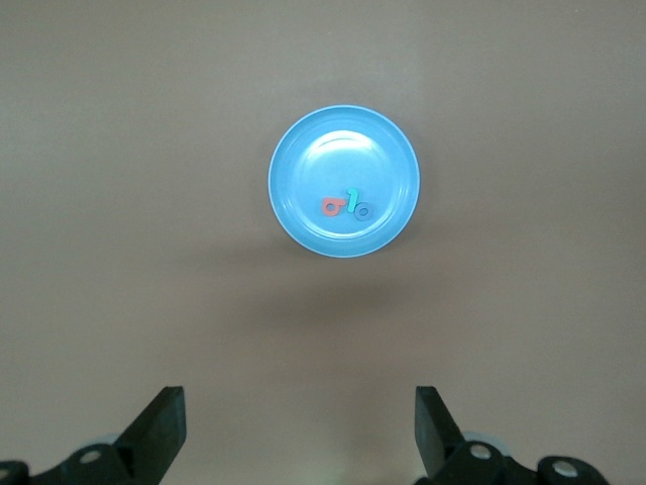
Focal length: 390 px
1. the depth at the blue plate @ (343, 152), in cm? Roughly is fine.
Around 52cm.
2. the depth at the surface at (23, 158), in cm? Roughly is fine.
Around 53cm.
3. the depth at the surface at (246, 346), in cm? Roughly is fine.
Around 59cm.
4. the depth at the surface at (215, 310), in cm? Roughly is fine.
Around 58cm.
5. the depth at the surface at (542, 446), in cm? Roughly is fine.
Around 62cm.
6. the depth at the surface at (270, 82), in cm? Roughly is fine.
Around 51cm.
